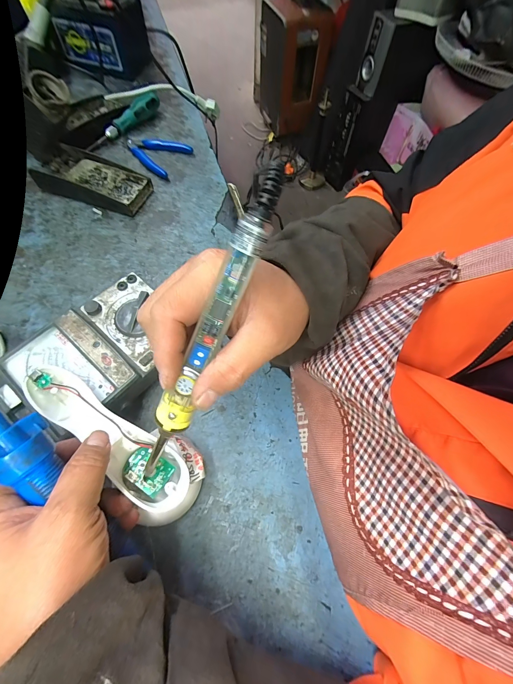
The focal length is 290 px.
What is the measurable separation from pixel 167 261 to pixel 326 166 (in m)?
1.630

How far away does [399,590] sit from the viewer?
166 millimetres

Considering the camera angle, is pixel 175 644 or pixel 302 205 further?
pixel 302 205

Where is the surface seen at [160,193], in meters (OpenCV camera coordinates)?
(-0.153, -0.236, 0.463)

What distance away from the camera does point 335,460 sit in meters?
0.225

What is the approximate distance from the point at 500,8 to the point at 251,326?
1.677 metres

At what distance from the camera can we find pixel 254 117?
6.596ft

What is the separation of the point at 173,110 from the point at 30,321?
48.2cm

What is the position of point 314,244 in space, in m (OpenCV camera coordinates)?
(0.047, -0.079, 0.237)

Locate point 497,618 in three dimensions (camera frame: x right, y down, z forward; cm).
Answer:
(10.5, 12.0, 12.6)

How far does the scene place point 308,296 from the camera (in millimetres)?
206

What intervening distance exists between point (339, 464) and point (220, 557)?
0.496ft

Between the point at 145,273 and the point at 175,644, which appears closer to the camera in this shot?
the point at 175,644

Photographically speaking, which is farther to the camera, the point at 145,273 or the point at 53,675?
the point at 145,273

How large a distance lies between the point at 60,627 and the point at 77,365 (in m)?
0.210

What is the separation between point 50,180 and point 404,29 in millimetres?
1658

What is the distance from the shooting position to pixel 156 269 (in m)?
0.401

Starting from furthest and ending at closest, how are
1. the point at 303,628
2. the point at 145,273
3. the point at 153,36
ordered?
the point at 153,36 → the point at 145,273 → the point at 303,628

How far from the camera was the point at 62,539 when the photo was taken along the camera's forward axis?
156 mm

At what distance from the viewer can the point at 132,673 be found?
137 millimetres

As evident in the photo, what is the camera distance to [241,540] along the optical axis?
0.903 feet

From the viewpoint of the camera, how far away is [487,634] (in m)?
0.128

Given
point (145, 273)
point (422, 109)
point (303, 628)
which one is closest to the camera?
point (303, 628)
